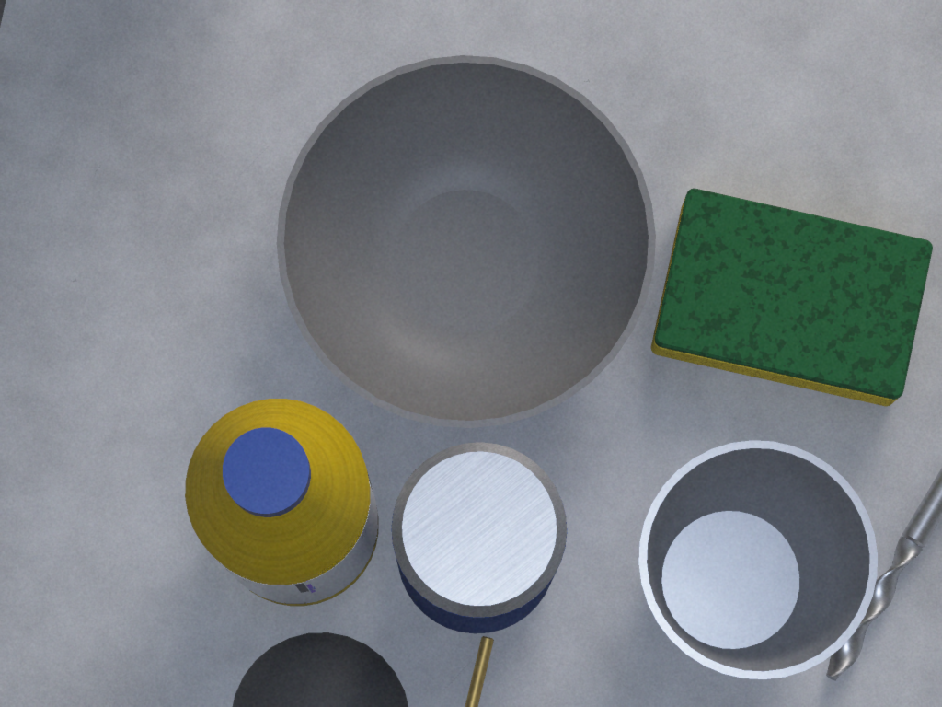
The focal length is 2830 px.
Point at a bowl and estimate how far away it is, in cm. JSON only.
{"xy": [465, 241], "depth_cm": 119.7}
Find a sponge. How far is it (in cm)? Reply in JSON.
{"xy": [792, 297], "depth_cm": 117.0}
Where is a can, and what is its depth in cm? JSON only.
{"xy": [478, 537], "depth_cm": 106.0}
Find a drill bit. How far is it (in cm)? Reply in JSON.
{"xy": [890, 578], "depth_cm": 117.2}
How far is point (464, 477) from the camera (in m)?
1.064
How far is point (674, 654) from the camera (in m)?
1.176
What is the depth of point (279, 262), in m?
1.148
